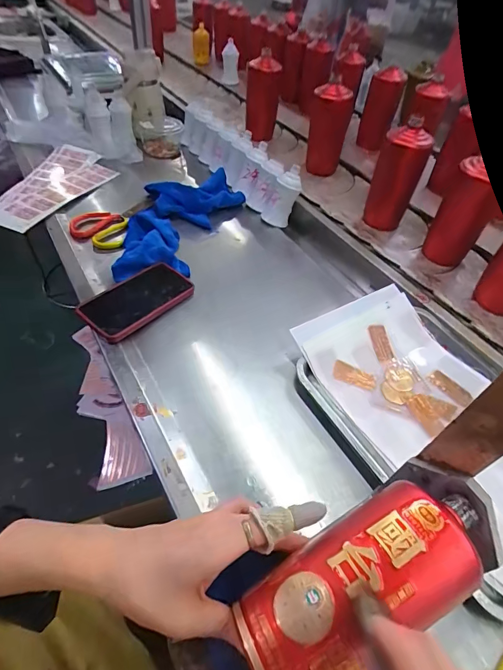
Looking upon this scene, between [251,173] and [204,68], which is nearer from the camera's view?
[251,173]

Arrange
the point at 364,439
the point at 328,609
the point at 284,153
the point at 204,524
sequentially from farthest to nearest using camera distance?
1. the point at 284,153
2. the point at 364,439
3. the point at 204,524
4. the point at 328,609

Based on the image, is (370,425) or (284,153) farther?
(284,153)

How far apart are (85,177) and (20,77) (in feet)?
2.015

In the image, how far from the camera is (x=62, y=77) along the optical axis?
3.431ft

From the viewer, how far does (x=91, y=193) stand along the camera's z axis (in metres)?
0.789

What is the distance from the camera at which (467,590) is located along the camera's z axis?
26.0cm

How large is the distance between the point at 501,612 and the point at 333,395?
0.265 meters

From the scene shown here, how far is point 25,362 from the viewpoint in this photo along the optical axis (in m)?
1.411

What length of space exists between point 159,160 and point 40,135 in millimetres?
292

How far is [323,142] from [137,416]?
2.552 ft

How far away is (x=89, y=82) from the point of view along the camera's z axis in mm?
1063

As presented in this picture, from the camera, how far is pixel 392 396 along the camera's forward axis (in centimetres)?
50.4

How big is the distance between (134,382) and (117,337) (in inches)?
2.91

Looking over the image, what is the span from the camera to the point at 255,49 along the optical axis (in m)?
1.279

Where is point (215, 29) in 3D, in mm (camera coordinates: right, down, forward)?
(-159, -1334, 1611)

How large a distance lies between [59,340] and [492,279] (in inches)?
54.57

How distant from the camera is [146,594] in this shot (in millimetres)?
255

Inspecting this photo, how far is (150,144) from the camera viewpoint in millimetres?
996

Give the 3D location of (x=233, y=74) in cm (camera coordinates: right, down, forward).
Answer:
(-6.6, -97.3, 137.7)

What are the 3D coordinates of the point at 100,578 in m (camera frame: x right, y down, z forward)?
(-0.105, 0.169, 0.257)

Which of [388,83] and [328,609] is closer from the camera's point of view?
[328,609]

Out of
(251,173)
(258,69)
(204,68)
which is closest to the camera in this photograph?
(251,173)
